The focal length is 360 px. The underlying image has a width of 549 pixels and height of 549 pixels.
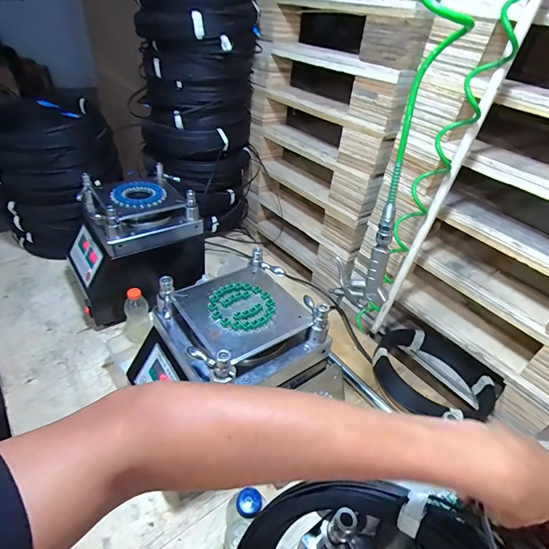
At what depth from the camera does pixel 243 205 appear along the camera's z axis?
128.3cm

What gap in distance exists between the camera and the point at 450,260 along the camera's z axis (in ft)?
2.745

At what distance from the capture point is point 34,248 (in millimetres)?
1016

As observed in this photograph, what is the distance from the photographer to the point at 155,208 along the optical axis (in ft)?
2.607

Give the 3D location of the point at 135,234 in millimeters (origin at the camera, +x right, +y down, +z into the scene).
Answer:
(-300, -86, 770)

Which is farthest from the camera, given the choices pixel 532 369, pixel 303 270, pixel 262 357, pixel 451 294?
pixel 303 270

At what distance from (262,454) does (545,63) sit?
3.941 ft

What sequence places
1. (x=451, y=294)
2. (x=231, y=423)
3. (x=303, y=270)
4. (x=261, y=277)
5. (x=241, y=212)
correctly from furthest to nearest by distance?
(x=303, y=270)
(x=241, y=212)
(x=451, y=294)
(x=261, y=277)
(x=231, y=423)

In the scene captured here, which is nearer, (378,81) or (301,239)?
(378,81)

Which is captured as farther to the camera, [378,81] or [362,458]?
[378,81]

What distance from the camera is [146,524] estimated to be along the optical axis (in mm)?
552

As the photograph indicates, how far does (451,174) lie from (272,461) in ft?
2.111

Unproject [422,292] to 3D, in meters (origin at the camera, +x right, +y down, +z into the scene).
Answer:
(0.393, 0.047, 0.947)

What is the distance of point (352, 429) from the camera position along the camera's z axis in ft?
0.788

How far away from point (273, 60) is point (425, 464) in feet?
3.802

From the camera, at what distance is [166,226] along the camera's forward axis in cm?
81.1

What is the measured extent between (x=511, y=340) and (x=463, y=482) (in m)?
0.721

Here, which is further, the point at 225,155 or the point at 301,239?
the point at 301,239

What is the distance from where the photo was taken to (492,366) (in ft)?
2.565

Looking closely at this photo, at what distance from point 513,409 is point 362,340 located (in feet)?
1.136

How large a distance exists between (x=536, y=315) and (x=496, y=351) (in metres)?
0.133

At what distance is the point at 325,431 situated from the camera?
234 millimetres

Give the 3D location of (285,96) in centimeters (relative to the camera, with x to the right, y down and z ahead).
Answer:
(3.3, -53.1, 106.3)
